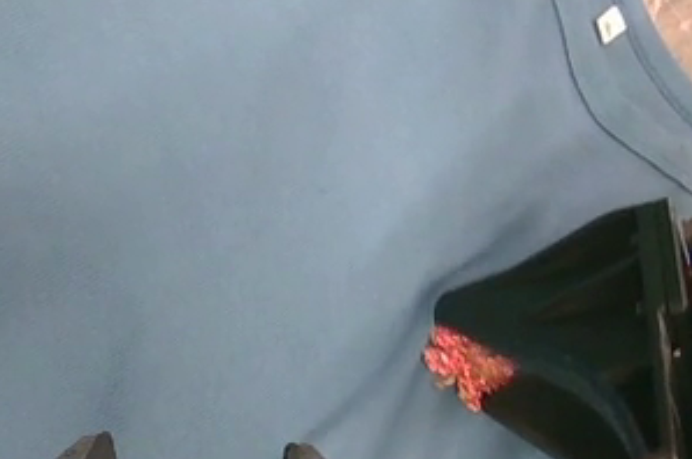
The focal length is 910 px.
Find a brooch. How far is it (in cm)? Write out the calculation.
Location: (470, 367)
Endpoints: (425, 349), (498, 389)
Span in pixels = √((498 − 425)² + (389 − 349)²) = 83 px
True span ≈ 3.3 cm
Distance = focal length × true span ÷ span in pixels = 910 × 3.3 ÷ 83 = 36.2 cm
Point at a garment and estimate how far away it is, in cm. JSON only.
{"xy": [73, 137], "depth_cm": 28.7}
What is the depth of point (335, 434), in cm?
33.5
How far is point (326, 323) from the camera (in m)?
0.33
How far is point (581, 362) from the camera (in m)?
0.27
